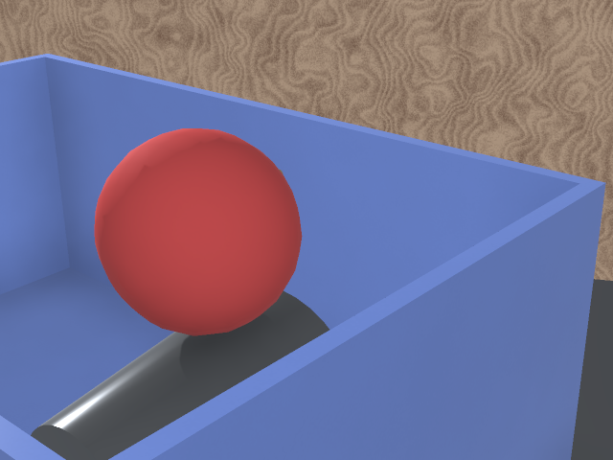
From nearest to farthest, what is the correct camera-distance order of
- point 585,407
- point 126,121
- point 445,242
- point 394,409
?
point 394,409 → point 445,242 → point 585,407 → point 126,121

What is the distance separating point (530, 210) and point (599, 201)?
23 millimetres

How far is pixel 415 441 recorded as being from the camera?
23.6 cm

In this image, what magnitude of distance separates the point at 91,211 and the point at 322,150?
0.557 feet

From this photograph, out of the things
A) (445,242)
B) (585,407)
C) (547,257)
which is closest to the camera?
(547,257)

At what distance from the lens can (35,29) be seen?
0.848 m

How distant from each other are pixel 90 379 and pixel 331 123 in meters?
0.157

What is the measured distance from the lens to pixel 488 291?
0.246 m

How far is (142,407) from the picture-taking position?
27.0 cm

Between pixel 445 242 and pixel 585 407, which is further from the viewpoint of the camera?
pixel 585 407

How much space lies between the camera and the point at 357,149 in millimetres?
345

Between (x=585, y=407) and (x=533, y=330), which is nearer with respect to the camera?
(x=533, y=330)

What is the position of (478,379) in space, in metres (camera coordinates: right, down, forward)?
(0.048, 0.041, 0.255)

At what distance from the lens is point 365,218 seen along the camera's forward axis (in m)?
0.353

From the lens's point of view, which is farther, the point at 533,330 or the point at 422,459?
the point at 533,330

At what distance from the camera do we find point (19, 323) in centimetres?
45.1

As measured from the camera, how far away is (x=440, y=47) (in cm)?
76.8

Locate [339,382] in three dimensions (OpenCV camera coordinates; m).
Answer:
(0.007, 0.033, 0.202)

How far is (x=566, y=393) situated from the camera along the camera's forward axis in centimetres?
31.0

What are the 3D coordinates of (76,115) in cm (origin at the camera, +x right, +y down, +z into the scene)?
(-11.5, -5.7, 46.1)

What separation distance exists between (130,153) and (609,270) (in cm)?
61.8

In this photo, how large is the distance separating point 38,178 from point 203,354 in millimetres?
228

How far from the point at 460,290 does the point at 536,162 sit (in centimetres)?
57.9
